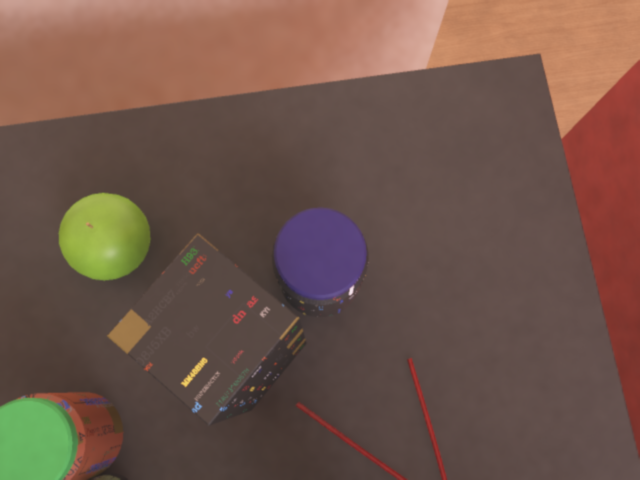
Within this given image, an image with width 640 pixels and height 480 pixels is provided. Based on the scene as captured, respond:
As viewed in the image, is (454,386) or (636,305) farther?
(636,305)

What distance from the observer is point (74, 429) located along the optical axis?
46.8 centimetres

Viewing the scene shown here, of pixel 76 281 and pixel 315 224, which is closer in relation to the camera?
pixel 315 224

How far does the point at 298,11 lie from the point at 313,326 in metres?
0.561

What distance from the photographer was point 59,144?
634 millimetres

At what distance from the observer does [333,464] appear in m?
0.568

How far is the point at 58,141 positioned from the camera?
0.634 meters

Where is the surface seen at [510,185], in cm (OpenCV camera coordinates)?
(18.5, -5.3, 62.5)

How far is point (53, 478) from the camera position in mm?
451

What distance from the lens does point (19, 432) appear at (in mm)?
458

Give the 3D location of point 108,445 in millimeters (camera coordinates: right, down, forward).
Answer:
(-174, 169, 529)

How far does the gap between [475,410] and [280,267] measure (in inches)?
9.17

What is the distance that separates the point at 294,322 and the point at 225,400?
0.187 feet

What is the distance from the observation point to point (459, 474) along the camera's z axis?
0.566 meters

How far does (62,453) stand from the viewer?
455 millimetres

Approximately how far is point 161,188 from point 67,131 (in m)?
0.113

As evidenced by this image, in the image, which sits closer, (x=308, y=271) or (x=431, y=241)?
(x=308, y=271)

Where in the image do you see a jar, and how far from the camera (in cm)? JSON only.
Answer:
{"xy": [320, 261], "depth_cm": 49.0}
